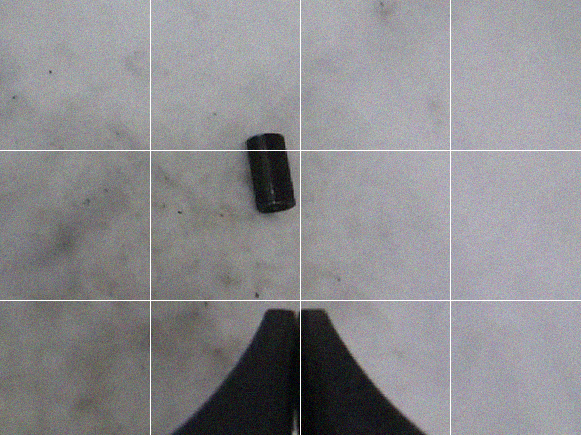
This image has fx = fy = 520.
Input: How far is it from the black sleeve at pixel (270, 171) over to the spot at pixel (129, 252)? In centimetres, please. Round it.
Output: around 7 cm
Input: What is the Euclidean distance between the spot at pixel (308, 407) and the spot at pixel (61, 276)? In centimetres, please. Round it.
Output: around 14 cm
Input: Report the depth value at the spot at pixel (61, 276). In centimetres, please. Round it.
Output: around 19 cm
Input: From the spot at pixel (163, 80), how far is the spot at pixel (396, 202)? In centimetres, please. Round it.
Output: around 13 cm
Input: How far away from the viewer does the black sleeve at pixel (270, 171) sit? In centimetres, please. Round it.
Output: around 22 cm
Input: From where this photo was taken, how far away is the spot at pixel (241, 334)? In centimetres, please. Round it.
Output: around 21 cm
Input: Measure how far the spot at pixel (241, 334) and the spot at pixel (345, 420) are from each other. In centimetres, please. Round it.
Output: around 14 cm
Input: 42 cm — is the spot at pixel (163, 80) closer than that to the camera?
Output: yes
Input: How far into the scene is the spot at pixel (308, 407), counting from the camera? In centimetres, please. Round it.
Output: around 9 cm
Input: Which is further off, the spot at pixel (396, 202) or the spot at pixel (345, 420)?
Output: the spot at pixel (396, 202)
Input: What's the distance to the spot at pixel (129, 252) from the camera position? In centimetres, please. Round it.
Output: around 20 cm
